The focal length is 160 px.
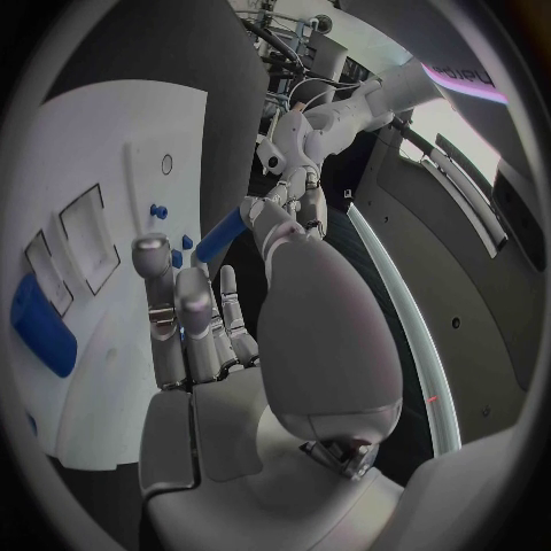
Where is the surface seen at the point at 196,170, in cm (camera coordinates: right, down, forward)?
(-13.6, -15.2, 23.3)

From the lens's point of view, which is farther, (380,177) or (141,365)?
(380,177)

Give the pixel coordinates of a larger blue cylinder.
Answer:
(41, 327)

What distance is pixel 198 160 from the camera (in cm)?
22.4

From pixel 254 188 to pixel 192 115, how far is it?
1.614m

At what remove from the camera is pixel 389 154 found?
1.653m

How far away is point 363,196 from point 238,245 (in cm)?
225.5

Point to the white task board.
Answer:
(92, 161)

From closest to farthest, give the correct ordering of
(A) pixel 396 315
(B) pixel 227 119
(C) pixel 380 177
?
(B) pixel 227 119 → (A) pixel 396 315 → (C) pixel 380 177

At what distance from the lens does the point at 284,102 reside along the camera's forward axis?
3.381ft

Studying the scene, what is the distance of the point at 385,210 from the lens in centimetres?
178.4

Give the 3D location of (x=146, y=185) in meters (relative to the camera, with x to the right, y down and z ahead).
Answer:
(-0.143, -0.082, 0.127)

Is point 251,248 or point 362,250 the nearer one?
point 251,248

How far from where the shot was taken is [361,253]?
1.855m

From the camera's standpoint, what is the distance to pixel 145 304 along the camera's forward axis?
17.9 centimetres

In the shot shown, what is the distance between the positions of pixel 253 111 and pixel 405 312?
2.016 meters

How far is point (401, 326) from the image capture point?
138.9cm

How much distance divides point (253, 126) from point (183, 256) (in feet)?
1.597

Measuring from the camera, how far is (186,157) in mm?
188
